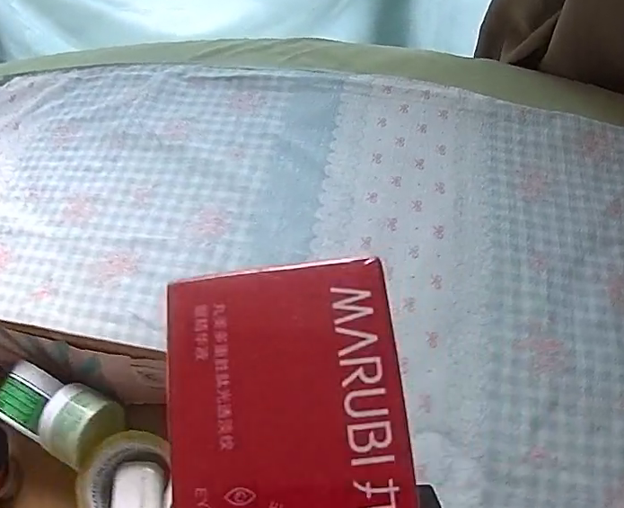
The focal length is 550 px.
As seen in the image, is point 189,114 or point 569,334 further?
point 189,114

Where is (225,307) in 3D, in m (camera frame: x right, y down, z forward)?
(-0.014, 0.009, 0.091)

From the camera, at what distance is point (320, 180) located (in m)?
0.602

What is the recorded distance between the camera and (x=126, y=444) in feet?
1.343

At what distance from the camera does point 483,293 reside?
505 mm

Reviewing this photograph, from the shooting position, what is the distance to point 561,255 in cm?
52.4

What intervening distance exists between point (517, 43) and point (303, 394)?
2.615 ft

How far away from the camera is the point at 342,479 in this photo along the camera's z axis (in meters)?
0.076

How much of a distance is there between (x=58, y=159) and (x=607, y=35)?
0.756 meters

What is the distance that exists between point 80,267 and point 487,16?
2.151 ft

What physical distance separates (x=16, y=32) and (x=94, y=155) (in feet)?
2.269

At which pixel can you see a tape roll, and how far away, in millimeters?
(96,491), 393 millimeters

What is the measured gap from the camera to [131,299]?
530 millimetres

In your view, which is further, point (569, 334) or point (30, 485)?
point (569, 334)

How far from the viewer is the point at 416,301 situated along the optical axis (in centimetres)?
50.5

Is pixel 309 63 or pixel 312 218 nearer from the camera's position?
pixel 312 218

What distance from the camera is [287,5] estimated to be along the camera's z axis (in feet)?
3.128

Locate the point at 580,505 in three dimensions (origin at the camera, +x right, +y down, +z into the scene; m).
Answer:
(0.225, 0.196, 0.379)
